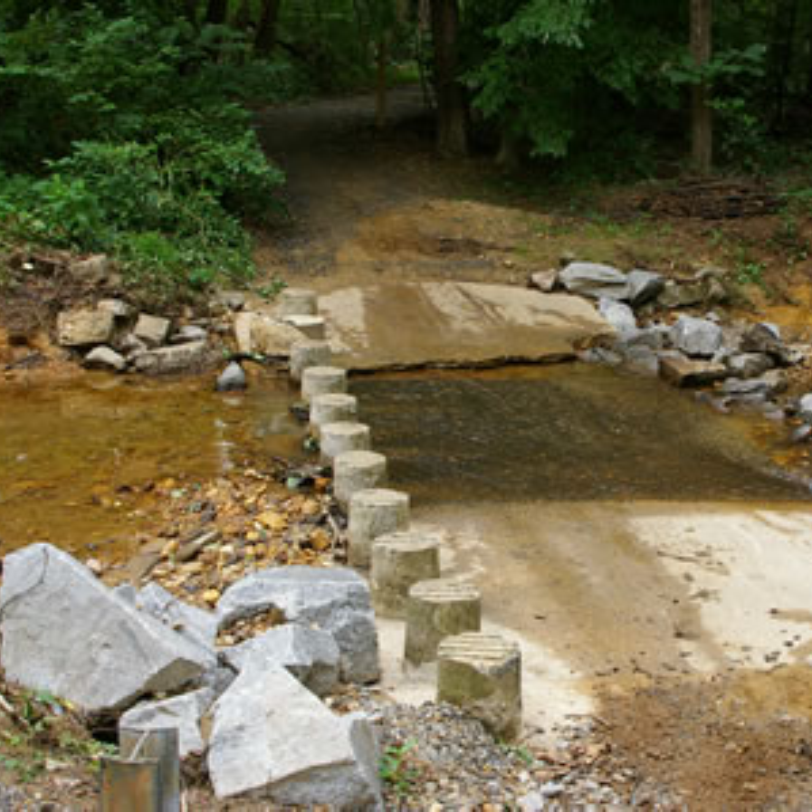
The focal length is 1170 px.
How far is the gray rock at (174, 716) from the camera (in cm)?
419.9
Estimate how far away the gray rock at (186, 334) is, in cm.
1106.2
